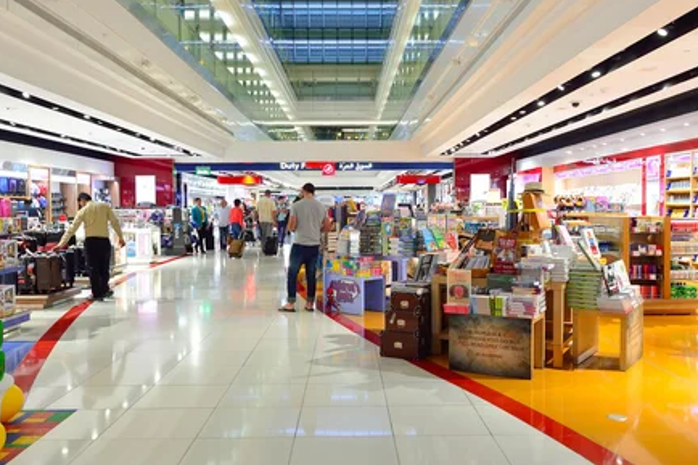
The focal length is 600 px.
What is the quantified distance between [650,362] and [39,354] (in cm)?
552

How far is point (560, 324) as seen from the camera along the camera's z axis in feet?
16.6

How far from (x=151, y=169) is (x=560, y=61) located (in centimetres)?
1696

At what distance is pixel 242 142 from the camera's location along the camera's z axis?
21754 millimetres

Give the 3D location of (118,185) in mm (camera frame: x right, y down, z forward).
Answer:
(-8086, -1635, 21248)

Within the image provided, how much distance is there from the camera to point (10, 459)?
3.24 metres

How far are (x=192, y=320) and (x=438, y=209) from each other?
8079 millimetres

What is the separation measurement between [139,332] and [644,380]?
497cm

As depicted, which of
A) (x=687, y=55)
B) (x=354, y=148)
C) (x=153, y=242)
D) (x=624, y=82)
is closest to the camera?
(x=687, y=55)

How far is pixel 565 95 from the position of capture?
31.1 feet

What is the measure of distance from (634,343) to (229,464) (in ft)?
12.4

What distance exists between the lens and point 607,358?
5354mm

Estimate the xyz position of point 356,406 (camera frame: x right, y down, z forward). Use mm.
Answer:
(50, 1172, 4047)

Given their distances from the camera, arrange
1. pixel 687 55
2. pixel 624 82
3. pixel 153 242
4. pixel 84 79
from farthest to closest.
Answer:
pixel 153 242 → pixel 84 79 → pixel 624 82 → pixel 687 55

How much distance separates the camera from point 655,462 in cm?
313

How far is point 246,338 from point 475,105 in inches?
339

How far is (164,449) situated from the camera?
3342 millimetres

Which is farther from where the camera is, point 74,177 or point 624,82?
point 74,177

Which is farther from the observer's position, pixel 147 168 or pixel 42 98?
pixel 147 168

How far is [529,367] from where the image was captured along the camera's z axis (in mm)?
4643

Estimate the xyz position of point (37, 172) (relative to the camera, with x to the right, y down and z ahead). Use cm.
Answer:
(-833, -159, 1627)

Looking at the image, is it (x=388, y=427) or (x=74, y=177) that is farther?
(x=74, y=177)

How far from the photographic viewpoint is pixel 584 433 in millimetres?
3543
